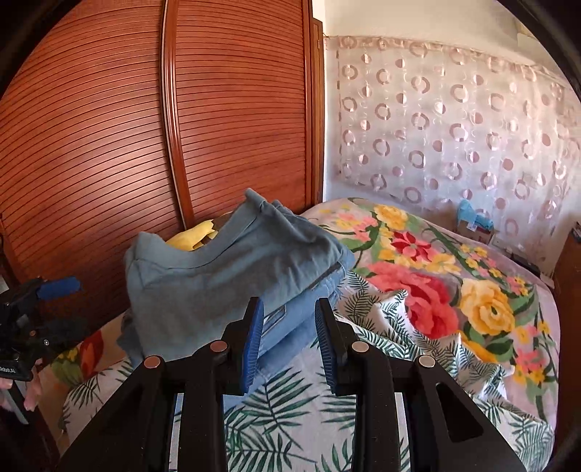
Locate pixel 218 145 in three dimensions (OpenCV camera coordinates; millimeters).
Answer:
(-241, -365, 713)

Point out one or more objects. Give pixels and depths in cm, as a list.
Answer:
- floral blanket [454,283]: 71.9 cm

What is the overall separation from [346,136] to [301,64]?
1182 mm

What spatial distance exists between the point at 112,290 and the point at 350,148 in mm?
2049

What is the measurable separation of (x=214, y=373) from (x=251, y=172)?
0.90 metres

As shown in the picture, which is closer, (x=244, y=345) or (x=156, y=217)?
(x=244, y=345)

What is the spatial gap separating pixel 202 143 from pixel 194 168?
0.09 meters

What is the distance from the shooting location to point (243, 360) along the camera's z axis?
7.7cm

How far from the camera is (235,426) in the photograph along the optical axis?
210 millimetres

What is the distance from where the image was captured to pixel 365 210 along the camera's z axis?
1108 millimetres

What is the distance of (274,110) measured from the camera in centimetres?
83.5

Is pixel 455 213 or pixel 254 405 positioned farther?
pixel 455 213

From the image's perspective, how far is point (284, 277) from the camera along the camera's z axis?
0.22 meters

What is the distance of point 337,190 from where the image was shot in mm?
2235

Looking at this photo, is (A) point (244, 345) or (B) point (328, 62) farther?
(B) point (328, 62)

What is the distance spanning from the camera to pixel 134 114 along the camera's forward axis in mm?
455

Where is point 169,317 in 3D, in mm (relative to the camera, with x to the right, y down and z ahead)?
(-100, 56, 172)

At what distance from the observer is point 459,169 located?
1311 mm
